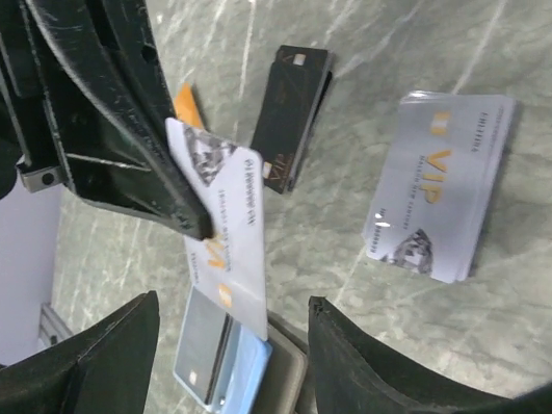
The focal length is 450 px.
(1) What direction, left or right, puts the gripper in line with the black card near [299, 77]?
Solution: right
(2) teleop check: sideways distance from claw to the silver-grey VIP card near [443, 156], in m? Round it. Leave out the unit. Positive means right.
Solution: 0.10
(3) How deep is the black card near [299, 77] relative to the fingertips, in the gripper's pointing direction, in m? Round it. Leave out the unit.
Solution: 0.20
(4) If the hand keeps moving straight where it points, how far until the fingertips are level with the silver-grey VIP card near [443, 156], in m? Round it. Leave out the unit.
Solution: 0.10
